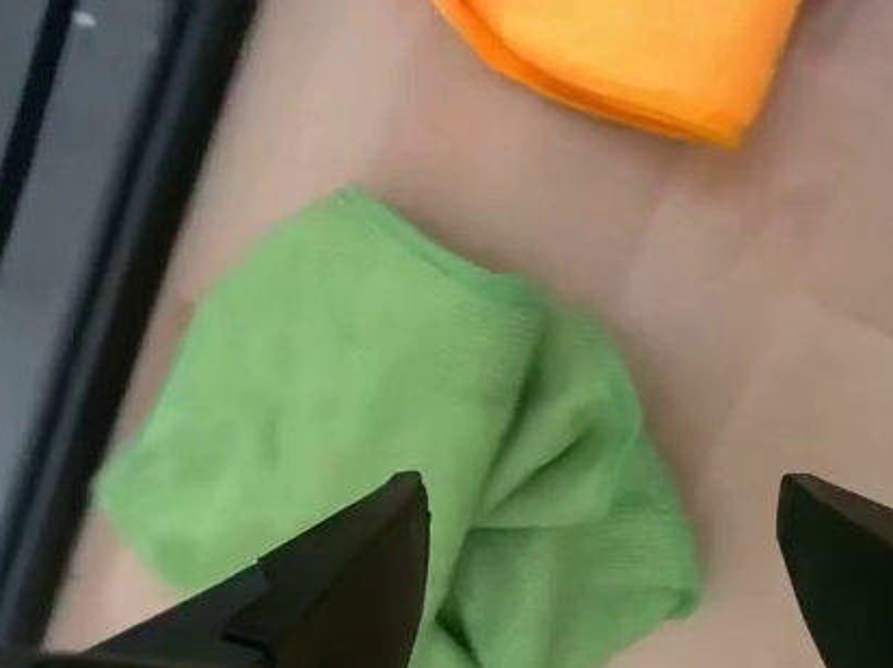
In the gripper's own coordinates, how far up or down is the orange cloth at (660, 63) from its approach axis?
Jog 0.074 metres up.
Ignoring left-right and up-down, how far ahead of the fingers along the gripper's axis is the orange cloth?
Around 0.097 metres forward.
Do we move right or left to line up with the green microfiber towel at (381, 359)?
It's left for the green microfiber towel.
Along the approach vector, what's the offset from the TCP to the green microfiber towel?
0.073 metres ahead.
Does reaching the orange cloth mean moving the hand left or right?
Right.
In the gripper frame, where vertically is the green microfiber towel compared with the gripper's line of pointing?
Go 0.004 metres up.
